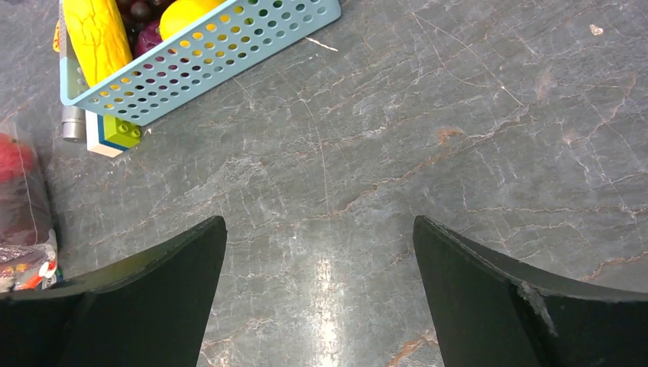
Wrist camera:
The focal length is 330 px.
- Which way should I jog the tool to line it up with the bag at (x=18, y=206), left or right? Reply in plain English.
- Relative to my fingers, the bag at (x=18, y=206) is on my left.
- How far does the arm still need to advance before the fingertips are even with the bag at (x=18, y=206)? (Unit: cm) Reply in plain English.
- The gripper's remaining advance to be level with the bag at (x=18, y=206) is 13.8 centimeters.
